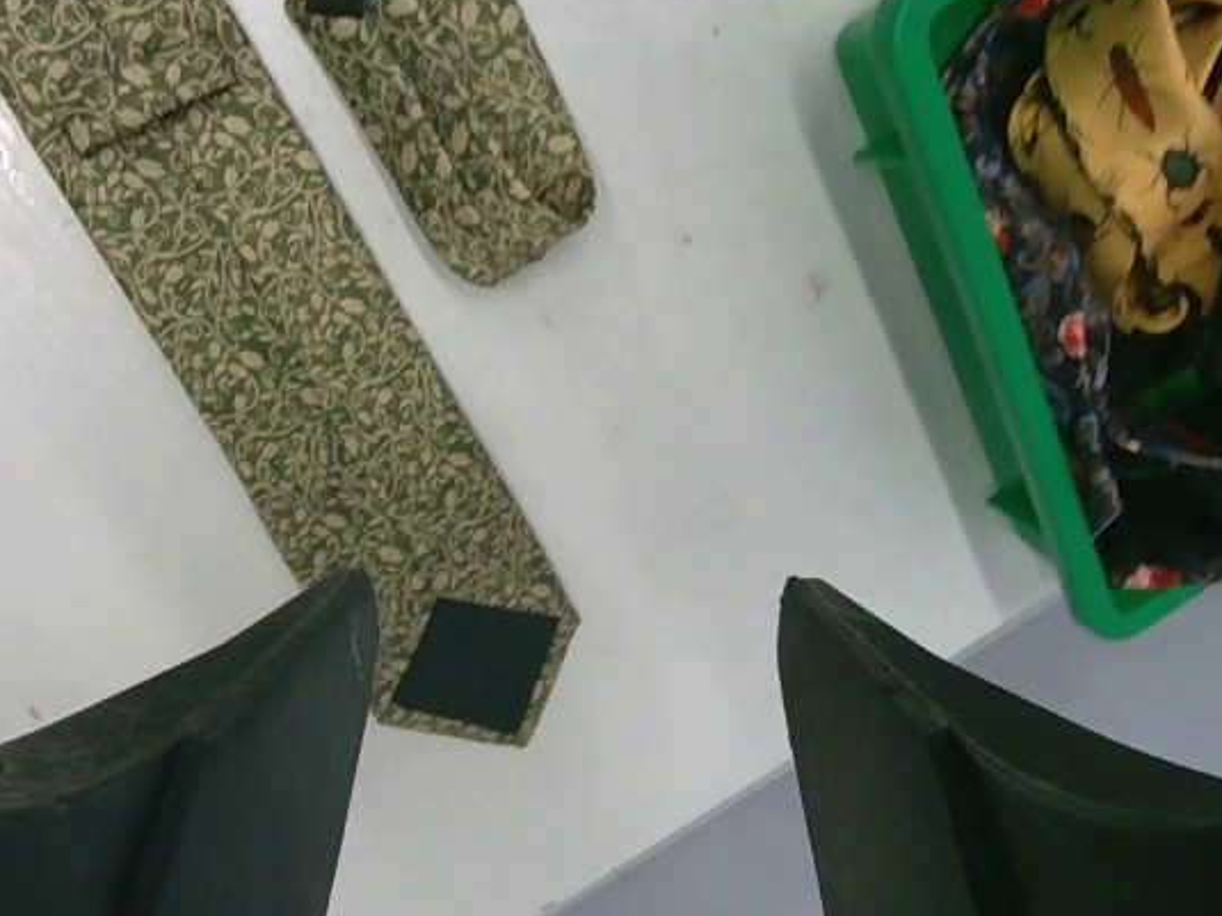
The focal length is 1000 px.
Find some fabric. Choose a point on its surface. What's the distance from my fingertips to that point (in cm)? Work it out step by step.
Where the fingertips would meet: at (573, 600), depth ~ 14.9 cm
Fabric: at (92, 17), depth ~ 25.9 cm
Forward = object depth - fingertip depth = 25.9 - 14.9 = 11.0 cm
Right of the fingertips ~ -12.9 cm
Down from the fingertips ~ -14.0 cm
Total distance = sqrt(forward**2 + right**2 + down**2) = sqrt(11.0**2 + (-12.9)**2 + (-14.0)**2) = 22.0 cm
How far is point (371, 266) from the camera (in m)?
0.30
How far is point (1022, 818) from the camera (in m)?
0.07
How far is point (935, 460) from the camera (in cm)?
38.5
